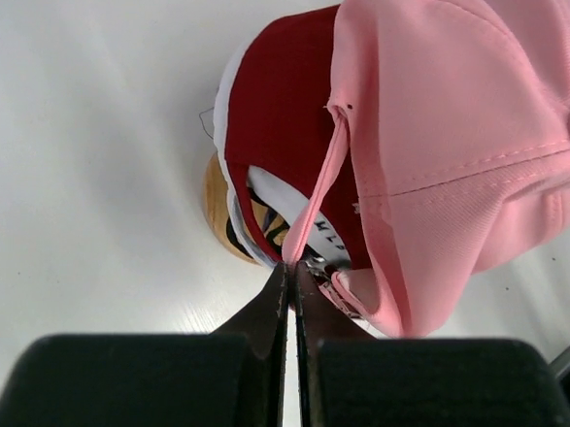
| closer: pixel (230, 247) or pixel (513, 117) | pixel (513, 117) |
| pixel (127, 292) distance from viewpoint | 367 millimetres |
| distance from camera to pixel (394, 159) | 136 millimetres |
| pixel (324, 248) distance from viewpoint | 214 millimetres |
